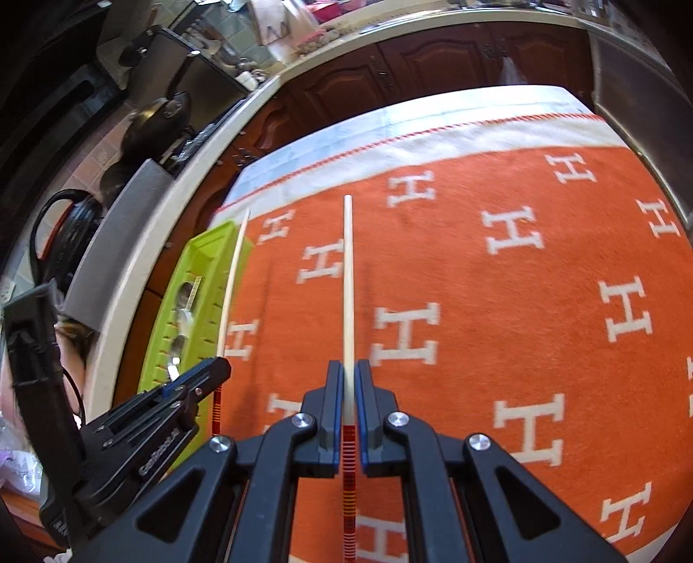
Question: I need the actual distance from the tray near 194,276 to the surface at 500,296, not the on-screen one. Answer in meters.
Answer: Approximately 0.383 meters.

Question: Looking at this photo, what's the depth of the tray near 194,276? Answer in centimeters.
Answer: I'd estimate 34.8 centimeters.

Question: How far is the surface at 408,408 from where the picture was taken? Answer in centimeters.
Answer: Roughly 15.9 centimeters from the viewpoint.

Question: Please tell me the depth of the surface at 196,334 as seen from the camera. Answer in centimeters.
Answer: The camera is 23.8 centimeters from the surface at 196,334.

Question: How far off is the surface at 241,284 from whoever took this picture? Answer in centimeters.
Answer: Depth: 30.3 centimeters.

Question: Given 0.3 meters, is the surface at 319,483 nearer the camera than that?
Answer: yes

